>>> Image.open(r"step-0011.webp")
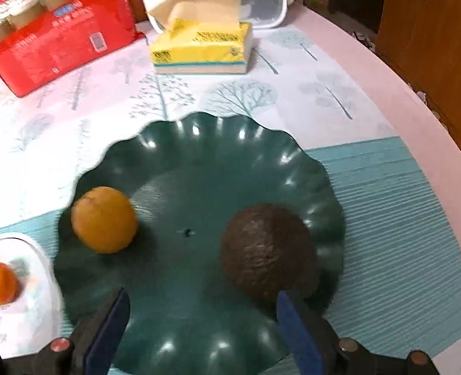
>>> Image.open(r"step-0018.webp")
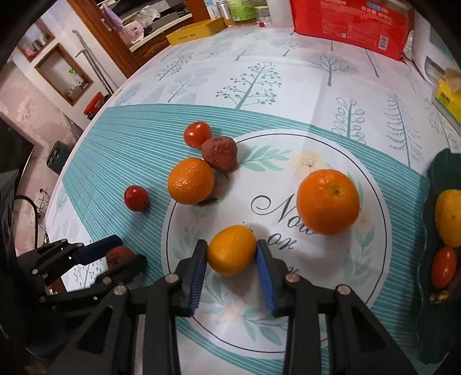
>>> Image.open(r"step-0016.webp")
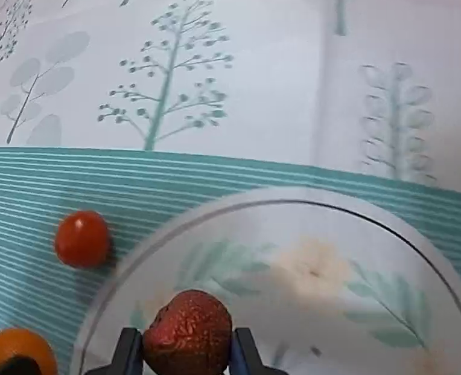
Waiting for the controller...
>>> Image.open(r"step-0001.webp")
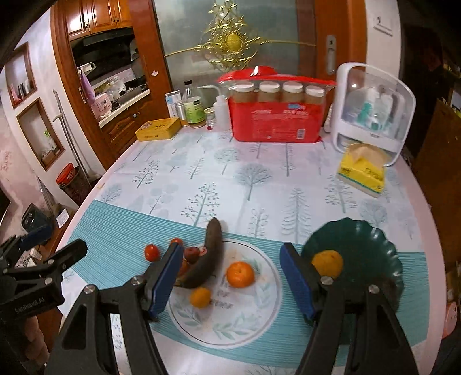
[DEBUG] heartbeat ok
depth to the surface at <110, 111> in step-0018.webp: 0.314 m
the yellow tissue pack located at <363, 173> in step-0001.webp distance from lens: 0.336 m
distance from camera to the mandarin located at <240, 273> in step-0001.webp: 0.252 m
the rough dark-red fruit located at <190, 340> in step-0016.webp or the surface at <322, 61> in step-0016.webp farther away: the surface at <322, 61> in step-0016.webp
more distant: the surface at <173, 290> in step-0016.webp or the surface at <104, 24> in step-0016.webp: the surface at <104, 24> in step-0016.webp
